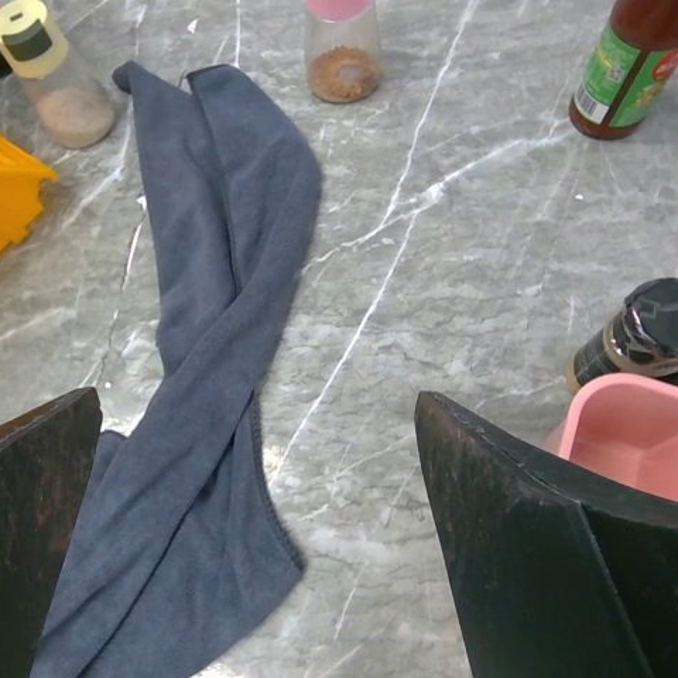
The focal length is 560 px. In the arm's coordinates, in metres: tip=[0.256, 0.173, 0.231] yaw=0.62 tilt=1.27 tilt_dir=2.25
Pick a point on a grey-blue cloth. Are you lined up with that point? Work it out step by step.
Grey-blue cloth: at (182, 558)
Where the gripper would land if it went straight down: (332, 497)
Error right in the picture ≈ -0.092 m
Error up in the picture ≈ -0.038 m
Picture right, in the arm's axes = (cos(yaw), sin(yaw)) = (cos(0.62), sin(0.62)) = (0.814, 0.581)
Picture up, in the arm's axes = (-sin(yaw), cos(yaw)) = (-0.581, 0.814)
Move = error right × picture right + error up × picture up = -0.092 × (0.814, 0.581) + (-0.038) × (-0.581, 0.814) = (-0.053, -0.084) m
Target = tip + move = (0.256, 0.173) + (-0.053, -0.084) = (0.203, 0.089) m
Length of the move = √((-0.053)² + (-0.084)²) = 0.099 m
Lined up (within 0.02 m)? 0.099 ≥ 0.02, so no
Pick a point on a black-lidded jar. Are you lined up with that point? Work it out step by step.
Black-lidded jar: at (663, 328)
Where the gripper would land if it went straight down: (332, 497)
Error right in the picture ≈ 0.164 m
Error up in the picture ≈ 0.061 m
Picture right, in the arm's axes = (cos(yaw), sin(yaw)) = (cos(0.62), sin(0.62)) = (0.814, 0.581)
Picture up, in the arm's axes = (-sin(yaw), cos(yaw)) = (-0.581, 0.814)
Move = error right × picture right + error up × picture up = 0.164 × (0.814, 0.581) + 0.061 × (-0.581, 0.814) = (0.098, 0.145) m
Target = tip + move = (0.256, 0.173) + (0.098, 0.145) = (0.354, 0.318) m
Length of the move = √(0.098² + 0.145²) = 0.175 m
Lined up (within 0.02 m)? 0.175 ≥ 0.02, so no
